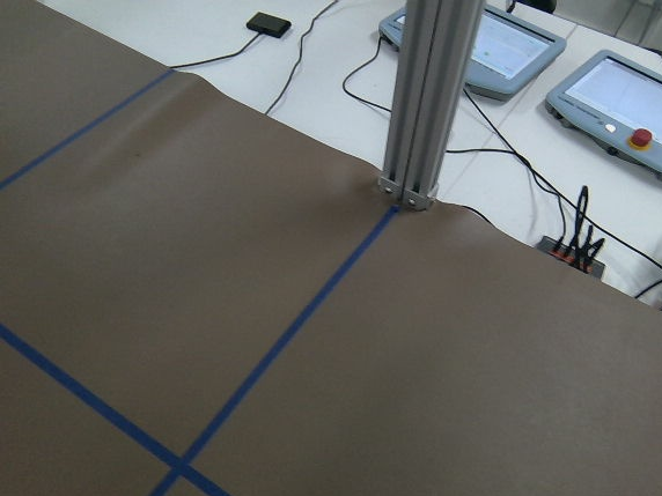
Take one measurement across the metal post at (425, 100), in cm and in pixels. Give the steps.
Real size ≈ 6.1 cm
Edges: (394, 96), (457, 106)
Size in the image = √((457 − 394)² + (106 − 96)²) = 64 px
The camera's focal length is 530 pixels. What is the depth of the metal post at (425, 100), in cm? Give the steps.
Depth = focal length × real size ÷ size in the image = 530 × 6.1 ÷ 64 = 50.5 cm
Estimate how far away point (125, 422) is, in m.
0.470
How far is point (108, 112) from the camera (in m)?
0.670
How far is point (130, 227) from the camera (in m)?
0.580
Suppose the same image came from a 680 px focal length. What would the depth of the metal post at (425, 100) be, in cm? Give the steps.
Depth = focal length × real size ÷ size in the image = 680 × 6.1 ÷ 64 = 64.8 cm
